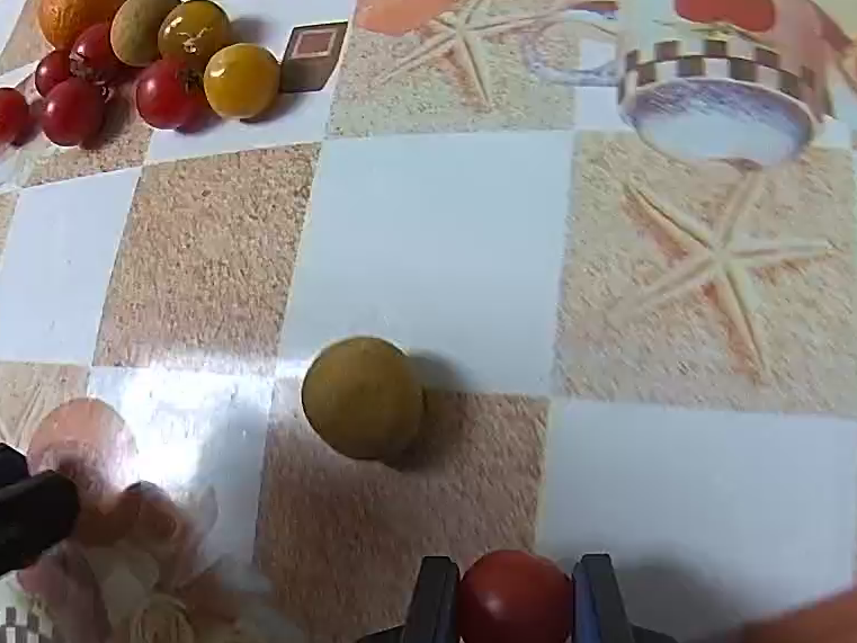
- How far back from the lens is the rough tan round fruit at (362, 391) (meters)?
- 0.130m
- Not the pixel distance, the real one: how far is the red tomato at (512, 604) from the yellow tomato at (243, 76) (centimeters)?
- 14.8cm
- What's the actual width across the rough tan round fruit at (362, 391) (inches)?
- 0.9in
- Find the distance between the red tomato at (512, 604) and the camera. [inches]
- 4.5in
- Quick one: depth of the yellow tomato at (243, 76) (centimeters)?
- 16.0cm
